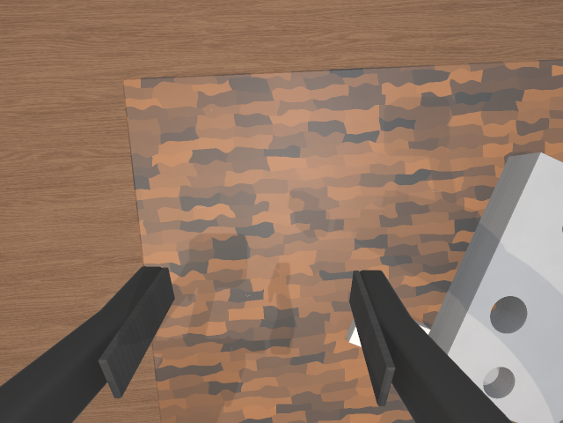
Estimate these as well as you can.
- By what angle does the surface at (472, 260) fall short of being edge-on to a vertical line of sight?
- About 0 deg
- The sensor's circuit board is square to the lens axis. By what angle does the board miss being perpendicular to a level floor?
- About 84 deg
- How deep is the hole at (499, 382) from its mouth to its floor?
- About 0.6 in
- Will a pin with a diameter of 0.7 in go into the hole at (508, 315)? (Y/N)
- Y
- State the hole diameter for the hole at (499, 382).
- About 1.1 in
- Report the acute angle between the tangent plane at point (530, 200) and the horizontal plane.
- About 0 deg
